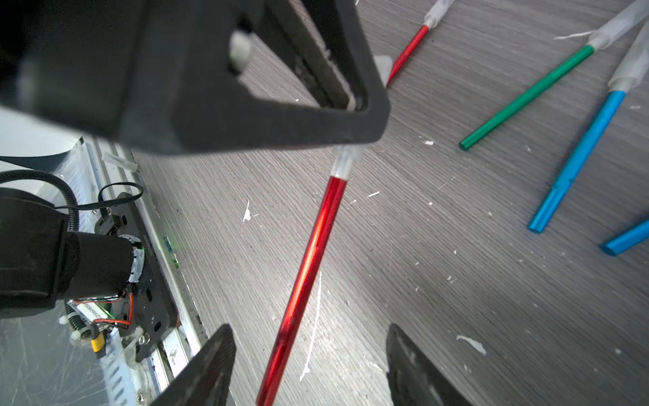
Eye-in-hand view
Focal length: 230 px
dist the spot at pixel (376, 251) to the spot at pixel (268, 389) (meters) = 0.12
the spot at pixel (511, 212) z distance from camera (meters) = 0.15
depth at the spot at pixel (268, 389) (meters) = 0.09
the spot at pixel (298, 219) distance from lens (meters) = 0.21
depth reading for the spot at pixel (406, 277) (meters) = 0.17
the spot at pixel (306, 33) or the spot at pixel (524, 37) farther away = spot at pixel (524, 37)
